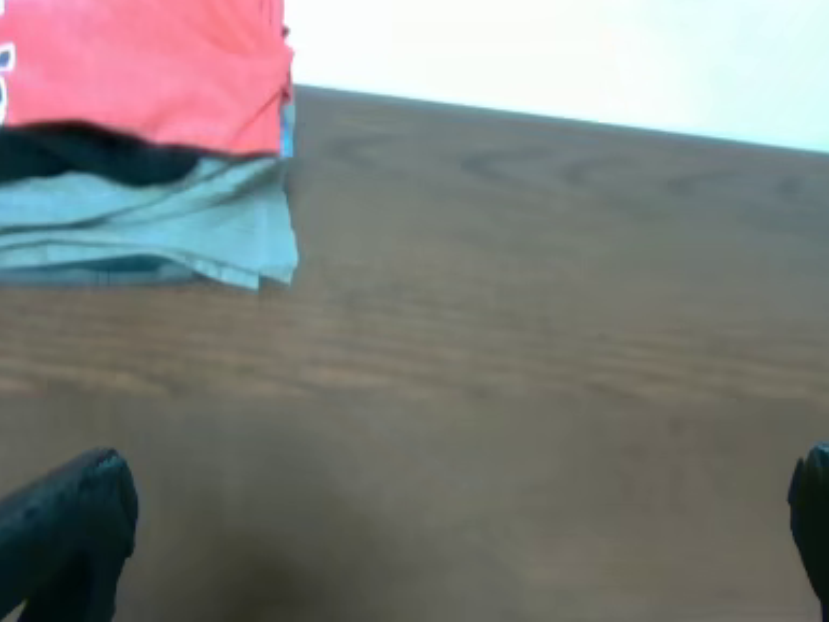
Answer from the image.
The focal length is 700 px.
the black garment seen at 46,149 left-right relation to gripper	left
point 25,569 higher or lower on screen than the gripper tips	lower
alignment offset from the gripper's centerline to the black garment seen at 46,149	0.226 m left and 0.051 m down
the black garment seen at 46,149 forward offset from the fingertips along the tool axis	0.284 m
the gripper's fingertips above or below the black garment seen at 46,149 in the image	below
